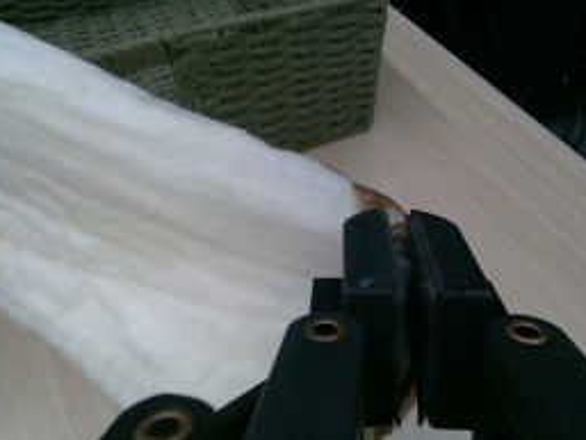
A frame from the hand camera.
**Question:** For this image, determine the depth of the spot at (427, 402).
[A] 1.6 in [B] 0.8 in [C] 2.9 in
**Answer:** C

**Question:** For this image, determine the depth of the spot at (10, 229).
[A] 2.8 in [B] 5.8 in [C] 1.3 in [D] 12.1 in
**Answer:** B

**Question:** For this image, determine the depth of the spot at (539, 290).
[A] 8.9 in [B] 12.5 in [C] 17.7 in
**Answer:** B

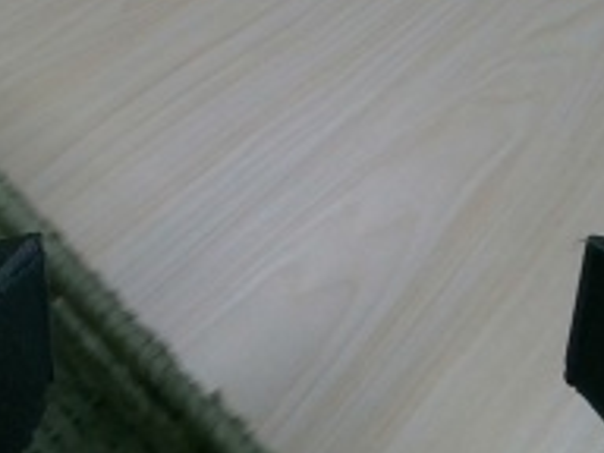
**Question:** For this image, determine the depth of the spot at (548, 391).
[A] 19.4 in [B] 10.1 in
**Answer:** B

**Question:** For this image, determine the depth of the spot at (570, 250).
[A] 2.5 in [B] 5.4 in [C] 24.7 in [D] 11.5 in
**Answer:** D

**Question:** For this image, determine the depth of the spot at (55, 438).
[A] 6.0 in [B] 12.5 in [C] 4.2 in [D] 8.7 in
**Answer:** D

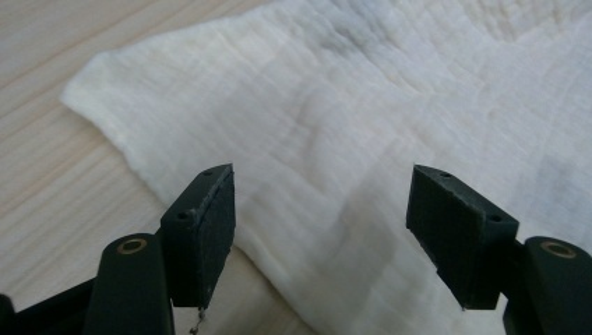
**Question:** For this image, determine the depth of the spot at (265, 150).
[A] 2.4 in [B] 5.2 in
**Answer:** B

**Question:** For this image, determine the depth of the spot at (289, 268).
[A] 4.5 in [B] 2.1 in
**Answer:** A

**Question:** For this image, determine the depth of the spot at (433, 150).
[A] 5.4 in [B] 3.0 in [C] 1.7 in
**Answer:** A

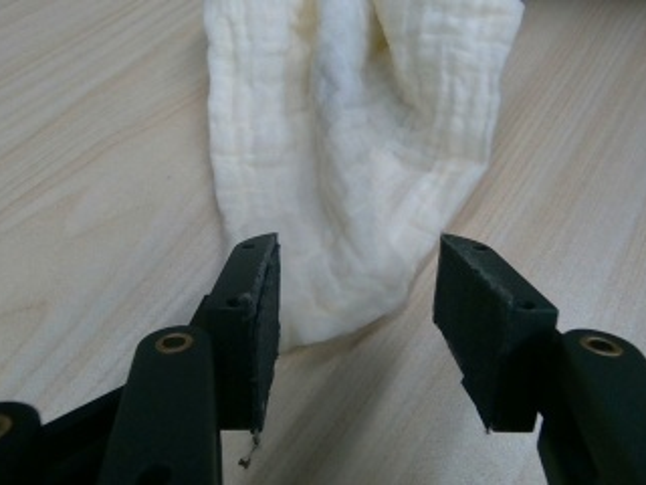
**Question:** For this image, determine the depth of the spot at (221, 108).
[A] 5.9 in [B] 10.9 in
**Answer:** A

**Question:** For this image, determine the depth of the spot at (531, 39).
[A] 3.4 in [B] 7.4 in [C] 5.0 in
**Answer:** B

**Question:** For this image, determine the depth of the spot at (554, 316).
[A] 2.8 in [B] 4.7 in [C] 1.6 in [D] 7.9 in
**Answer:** A

